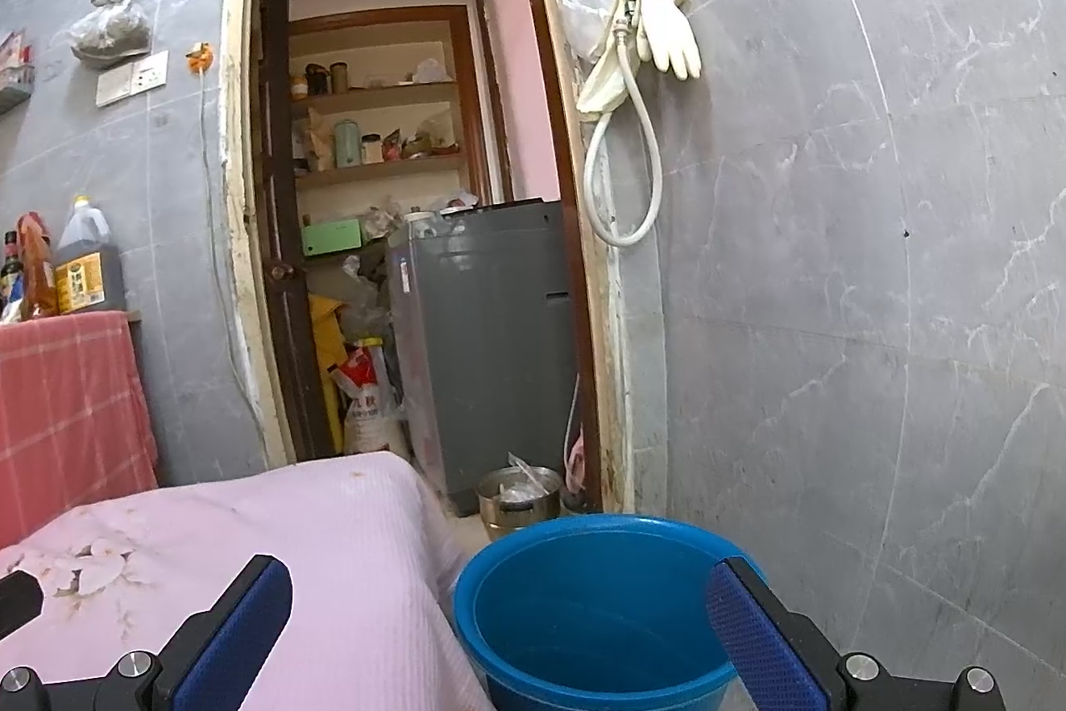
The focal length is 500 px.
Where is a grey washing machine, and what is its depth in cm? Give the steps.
Position in the image: (481, 312)
Edges: (471, 210), (497, 467)
Apparent size = √((497 - 471)² + (467 - 210)²) = 258 px
True size ≈ 72.1 cm
Depth = focal length · true size / apparent size = 500 · 72.1 / 258 = 139.7 cm
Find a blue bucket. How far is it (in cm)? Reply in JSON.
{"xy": [598, 650], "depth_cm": 52.3}
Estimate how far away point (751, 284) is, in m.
0.726
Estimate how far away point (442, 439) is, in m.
1.361
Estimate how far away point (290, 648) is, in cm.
22.1
